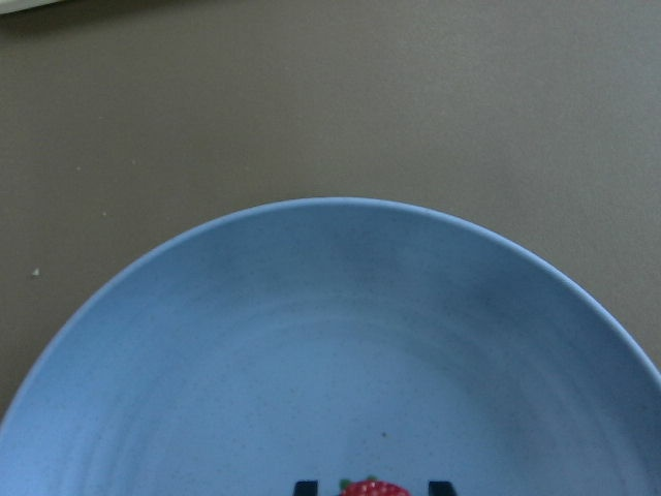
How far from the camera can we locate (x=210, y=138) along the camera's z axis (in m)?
0.197

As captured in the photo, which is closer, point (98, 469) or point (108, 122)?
point (98, 469)

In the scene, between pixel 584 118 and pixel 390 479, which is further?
pixel 584 118

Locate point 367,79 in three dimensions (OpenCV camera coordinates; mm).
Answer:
(15, -69, 197)

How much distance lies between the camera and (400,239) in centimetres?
15.9

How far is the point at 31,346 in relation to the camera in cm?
18.4

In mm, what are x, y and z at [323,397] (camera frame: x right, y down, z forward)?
(-3, 54, 170)

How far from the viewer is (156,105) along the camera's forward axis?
7.92 inches

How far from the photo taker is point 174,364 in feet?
0.553

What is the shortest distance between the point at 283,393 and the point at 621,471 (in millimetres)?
111

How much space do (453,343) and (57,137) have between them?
181 millimetres

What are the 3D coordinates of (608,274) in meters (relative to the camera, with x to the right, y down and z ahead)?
(0.102, 0.010, 0.176)

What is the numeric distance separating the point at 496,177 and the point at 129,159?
14.8 centimetres

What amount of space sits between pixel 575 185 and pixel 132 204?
0.175m

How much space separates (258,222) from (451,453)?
102 millimetres

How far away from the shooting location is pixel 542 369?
0.160 meters

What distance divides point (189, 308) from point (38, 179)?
93 mm

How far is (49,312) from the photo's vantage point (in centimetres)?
18.7

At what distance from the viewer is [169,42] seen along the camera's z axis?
0.678ft

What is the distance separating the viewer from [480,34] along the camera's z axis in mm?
198

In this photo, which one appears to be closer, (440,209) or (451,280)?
(451,280)
